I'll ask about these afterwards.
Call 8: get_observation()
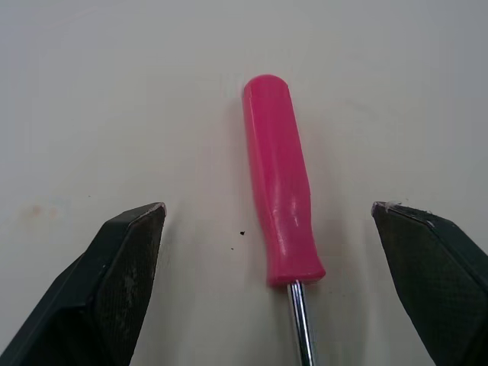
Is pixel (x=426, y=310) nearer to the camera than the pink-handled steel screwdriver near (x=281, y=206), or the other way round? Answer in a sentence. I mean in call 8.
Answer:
Depth-wise, of the pink-handled steel screwdriver near (x=281, y=206) and pixel (x=426, y=310), the nearer is pixel (x=426, y=310).
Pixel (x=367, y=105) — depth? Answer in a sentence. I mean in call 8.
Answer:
Pixel (x=367, y=105) sits 5.9 in from the camera.
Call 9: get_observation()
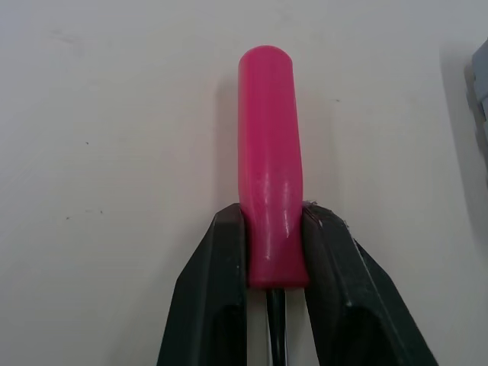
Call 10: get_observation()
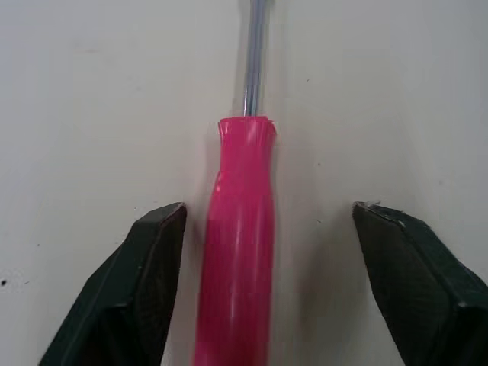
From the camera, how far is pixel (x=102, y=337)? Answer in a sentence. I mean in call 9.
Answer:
Seen from the camera, pixel (x=102, y=337) lies at a depth of 3.2 in.
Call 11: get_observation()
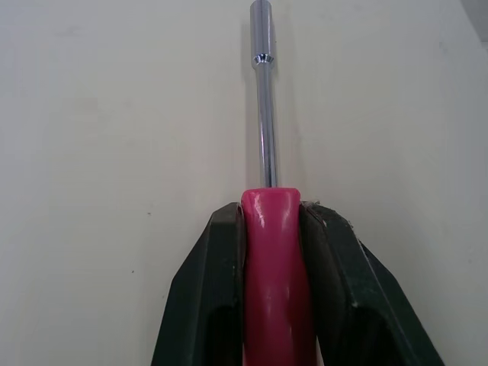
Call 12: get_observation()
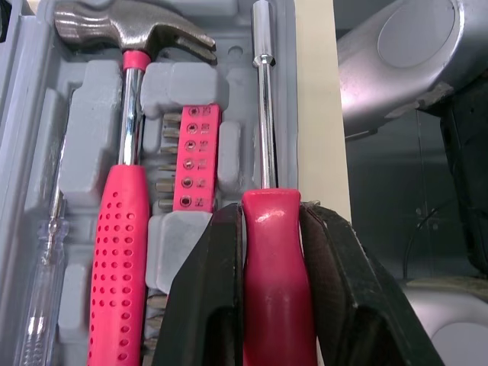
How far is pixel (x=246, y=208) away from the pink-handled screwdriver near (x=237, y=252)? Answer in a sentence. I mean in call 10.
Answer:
Going straight from pixel (x=246, y=208) to the pink-handled screwdriver near (x=237, y=252) covers 0.5 in.
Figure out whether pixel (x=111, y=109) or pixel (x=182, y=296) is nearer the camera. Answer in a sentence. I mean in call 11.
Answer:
Weighing pixel (x=182, y=296) against pixel (x=111, y=109) for camera distance, the nearer is pixel (x=182, y=296).
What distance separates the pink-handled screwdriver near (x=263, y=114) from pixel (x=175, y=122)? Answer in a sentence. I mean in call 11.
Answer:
Between the pink-handled screwdriver near (x=263, y=114) and pixel (x=175, y=122), the distance is 1.3 in.
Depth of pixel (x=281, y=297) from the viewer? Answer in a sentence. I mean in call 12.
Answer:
As far as I can tell, pixel (x=281, y=297) is 3.0 in from the camera.
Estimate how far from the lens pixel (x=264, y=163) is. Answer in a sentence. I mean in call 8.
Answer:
Pixel (x=264, y=163) lies at roughly 4.4 in from the camera.
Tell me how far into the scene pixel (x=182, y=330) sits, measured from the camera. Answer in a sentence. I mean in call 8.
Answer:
The z-distance from the camera to pixel (x=182, y=330) is 3.9 in.
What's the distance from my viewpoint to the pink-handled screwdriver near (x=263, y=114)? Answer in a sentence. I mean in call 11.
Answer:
Looking through the camera, the pink-handled screwdriver near (x=263, y=114) is about 4.4 in away.
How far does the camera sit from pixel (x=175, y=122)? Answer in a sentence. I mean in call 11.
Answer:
The scene depth at pixel (x=175, y=122) is 4.6 in.
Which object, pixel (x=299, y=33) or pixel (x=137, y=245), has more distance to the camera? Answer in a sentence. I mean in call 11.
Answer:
Of pixel (x=299, y=33) and pixel (x=137, y=245), the one sitting further away is pixel (x=299, y=33).
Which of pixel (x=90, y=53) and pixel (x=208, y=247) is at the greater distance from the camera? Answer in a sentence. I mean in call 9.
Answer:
Comparing pixel (x=208, y=247) and pixel (x=90, y=53), the more distant object is pixel (x=90, y=53).
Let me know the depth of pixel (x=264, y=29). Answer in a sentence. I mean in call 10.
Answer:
From the lens, pixel (x=264, y=29) is about 4.6 in away.
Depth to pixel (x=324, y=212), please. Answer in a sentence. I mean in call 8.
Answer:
From where the picture was taken, pixel (x=324, y=212) is about 4.8 in away.
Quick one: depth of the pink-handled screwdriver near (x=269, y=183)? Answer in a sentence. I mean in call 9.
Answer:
As far as I can tell, the pink-handled screwdriver near (x=269, y=183) is 3.5 in from the camera.
